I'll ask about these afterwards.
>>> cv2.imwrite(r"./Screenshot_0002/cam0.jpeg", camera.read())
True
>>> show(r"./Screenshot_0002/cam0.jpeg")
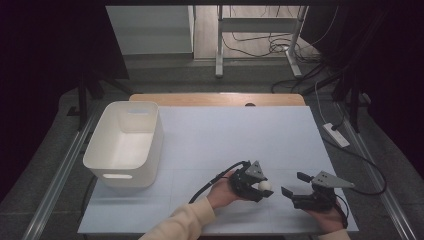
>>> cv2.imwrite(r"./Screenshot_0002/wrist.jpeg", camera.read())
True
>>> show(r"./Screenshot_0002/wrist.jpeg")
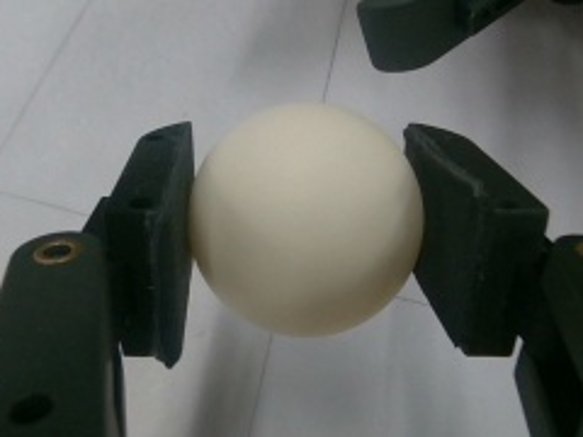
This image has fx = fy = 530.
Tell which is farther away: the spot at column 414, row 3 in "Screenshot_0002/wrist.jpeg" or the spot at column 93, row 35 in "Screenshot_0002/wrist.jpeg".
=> the spot at column 93, row 35 in "Screenshot_0002/wrist.jpeg"
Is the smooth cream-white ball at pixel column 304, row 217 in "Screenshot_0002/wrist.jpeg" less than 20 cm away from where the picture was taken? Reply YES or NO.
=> YES
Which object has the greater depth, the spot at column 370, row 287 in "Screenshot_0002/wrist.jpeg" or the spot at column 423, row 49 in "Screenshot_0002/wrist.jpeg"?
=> the spot at column 423, row 49 in "Screenshot_0002/wrist.jpeg"
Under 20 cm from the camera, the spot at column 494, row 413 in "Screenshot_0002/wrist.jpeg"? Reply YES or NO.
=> YES
